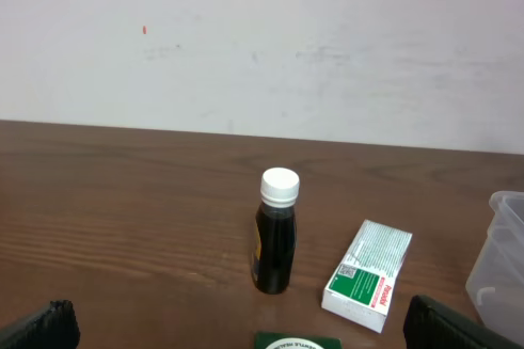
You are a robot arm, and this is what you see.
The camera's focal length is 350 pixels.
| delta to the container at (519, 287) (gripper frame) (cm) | right 21.1; down 10.1; forward 12.5 |
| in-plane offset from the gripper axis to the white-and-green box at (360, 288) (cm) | right 10.6; down 12.5 |
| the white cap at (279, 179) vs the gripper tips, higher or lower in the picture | higher |
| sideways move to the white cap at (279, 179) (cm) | right 3.6 |
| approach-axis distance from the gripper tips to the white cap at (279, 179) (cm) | 17.3 |
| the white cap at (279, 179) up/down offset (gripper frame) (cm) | down 3.6 |
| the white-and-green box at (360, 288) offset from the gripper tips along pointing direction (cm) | 15.2 |
